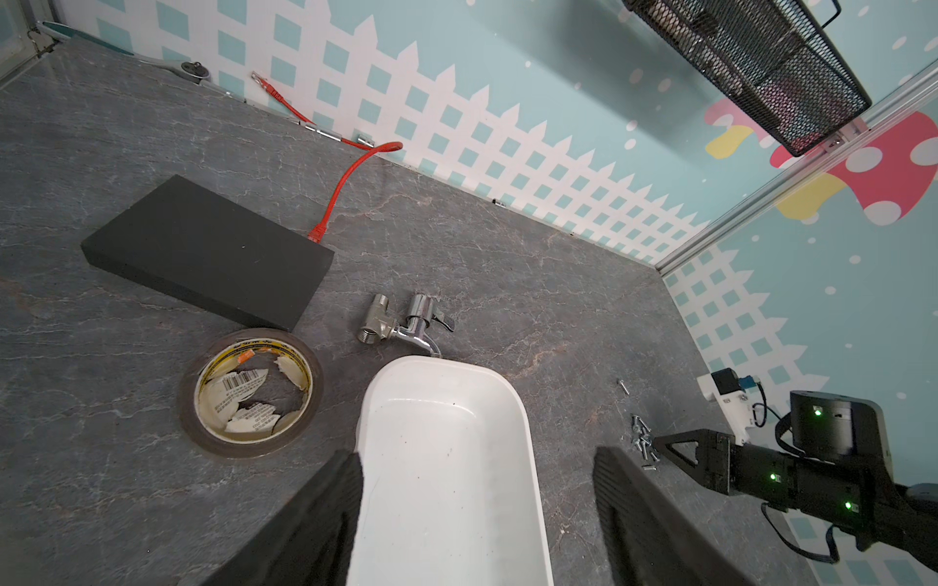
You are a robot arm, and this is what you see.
How much left-right adjustment before the fingers are lined up with the black box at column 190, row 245, in cm? Digits only. Count right as positive.
-25.0

Relative to the hand, does the tape roll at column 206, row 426 fall on the left or right?
left

Which way, and how far, should the hand shift sideways to be centered on the chrome tap, in cm? Digits only. Use signs: + is right.
-9.9

